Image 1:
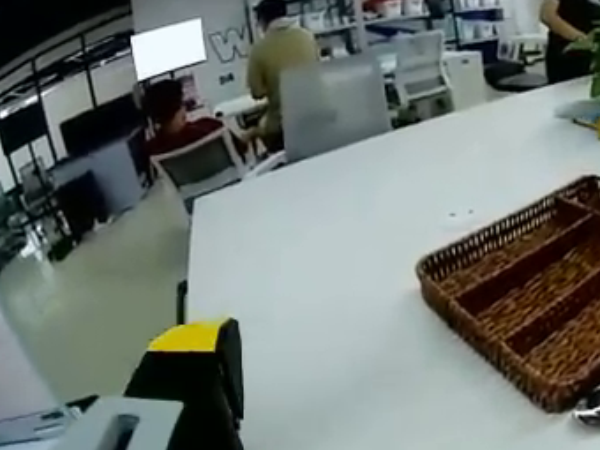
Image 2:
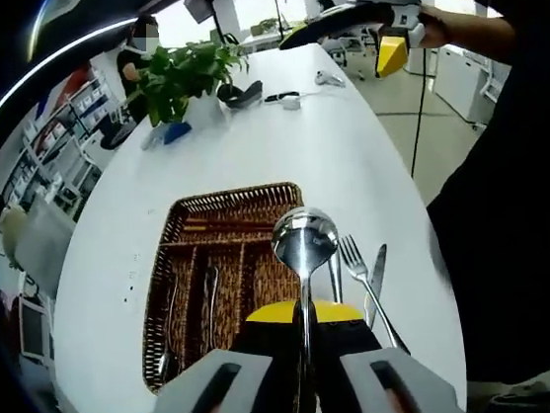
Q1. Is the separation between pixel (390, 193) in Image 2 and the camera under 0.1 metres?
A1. no

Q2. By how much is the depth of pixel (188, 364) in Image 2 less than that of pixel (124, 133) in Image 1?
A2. 3.90 metres

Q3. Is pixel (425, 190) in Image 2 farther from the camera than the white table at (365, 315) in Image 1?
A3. yes

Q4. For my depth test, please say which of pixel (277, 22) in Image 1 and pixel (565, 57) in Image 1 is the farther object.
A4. pixel (277, 22) in Image 1

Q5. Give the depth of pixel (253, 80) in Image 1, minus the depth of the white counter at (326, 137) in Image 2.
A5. 2.02 metres

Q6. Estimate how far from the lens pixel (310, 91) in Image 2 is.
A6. approximately 0.65 metres

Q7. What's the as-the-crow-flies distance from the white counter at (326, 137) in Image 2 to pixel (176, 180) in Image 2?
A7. approximately 0.40 metres

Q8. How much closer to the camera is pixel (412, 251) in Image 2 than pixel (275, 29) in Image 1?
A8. 2.07 metres

